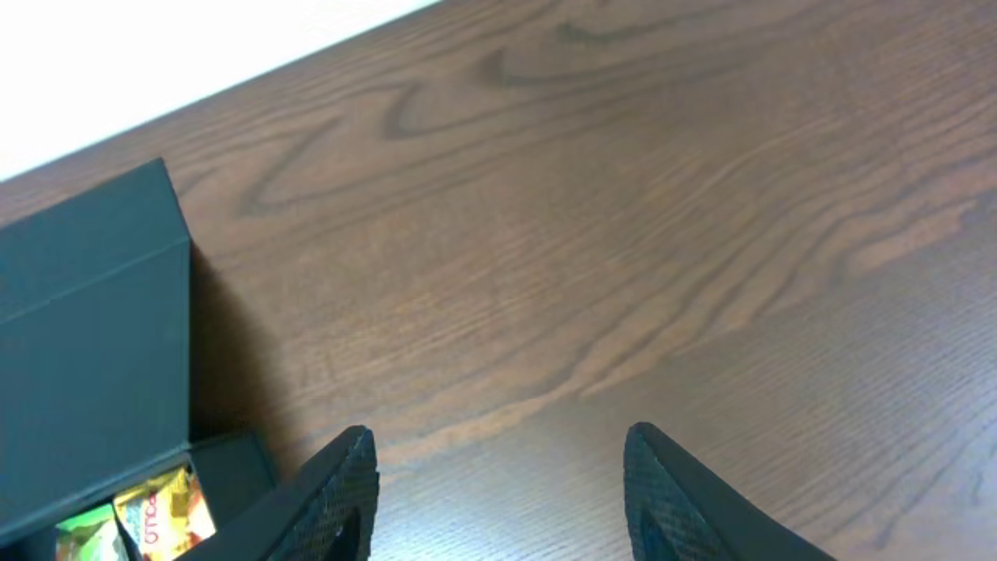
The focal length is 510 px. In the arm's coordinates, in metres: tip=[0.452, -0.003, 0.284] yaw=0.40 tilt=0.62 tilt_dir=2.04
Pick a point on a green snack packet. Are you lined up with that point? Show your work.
Green snack packet: pixel (98, 536)
Where the gripper would land if it went straight down: (513, 397)
Error right in the picture: about -0.285 m
Error up in the picture: about -0.096 m
Picture right, in the arm's axes = (cos(yaw), sin(yaw)) = (cos(0.40), sin(0.40)) = (0.921, 0.389)
Picture up, in the arm's axes = (-sin(yaw), cos(yaw)) = (-0.389, 0.921)
Move = error right * picture right + error up * picture up = -0.285 * (0.921, 0.389) + (-0.096) * (-0.389, 0.921) = (-0.225, -0.199) m
Goal = tip + move = (0.452, -0.003) + (-0.225, -0.199) = (0.227, -0.202) m
Distance to move = sqrt((-0.225)^2 + (-0.199)^2) = 0.300 m
Lined up (within 0.02 m)? 0.300 >= 0.02, so no
